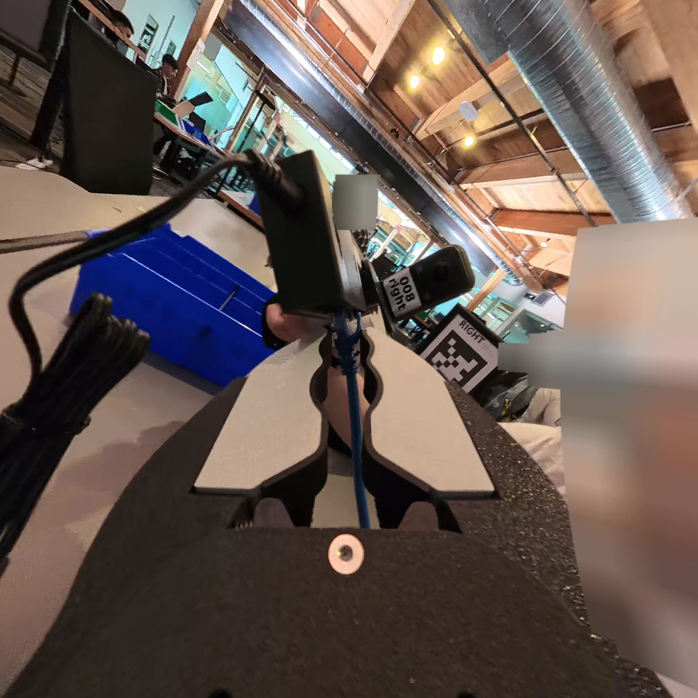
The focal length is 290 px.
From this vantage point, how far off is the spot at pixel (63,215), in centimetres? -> 49.6
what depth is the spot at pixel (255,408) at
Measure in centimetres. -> 8.3
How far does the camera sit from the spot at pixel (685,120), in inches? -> 94.3
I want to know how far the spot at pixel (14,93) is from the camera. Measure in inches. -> 118.2
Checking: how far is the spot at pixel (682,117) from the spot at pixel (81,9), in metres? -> 4.422
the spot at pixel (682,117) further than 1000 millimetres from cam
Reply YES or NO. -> YES
